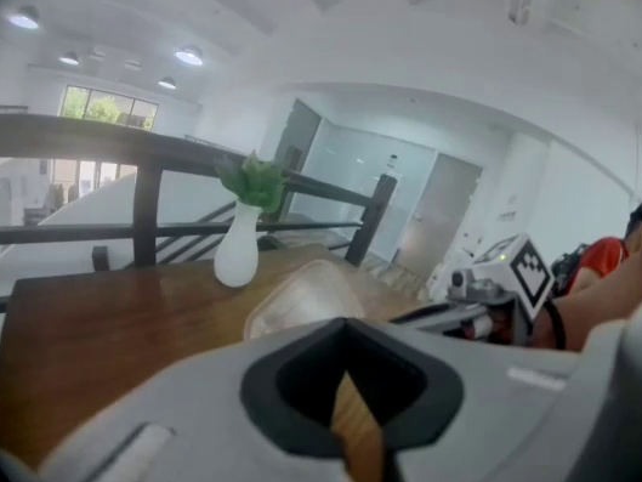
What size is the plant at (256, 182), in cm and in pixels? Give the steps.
True size ≈ 13.4 cm
Opposite edges: (221, 161), (281, 197)
Size in pixels = √((281 - 221)² + (197 - 161)²) = 70 px
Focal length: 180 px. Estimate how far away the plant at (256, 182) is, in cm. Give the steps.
Depth = focal length · true size / size in pixels = 180 · 13.4 / 70 = 34.5 cm
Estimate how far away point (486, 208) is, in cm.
286.5
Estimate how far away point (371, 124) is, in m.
3.73
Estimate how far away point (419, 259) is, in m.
3.61
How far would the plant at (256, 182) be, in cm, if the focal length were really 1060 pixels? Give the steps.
Depth = focal length · true size / size in pixels = 1060 · 13.4 / 70 = 202.9 cm
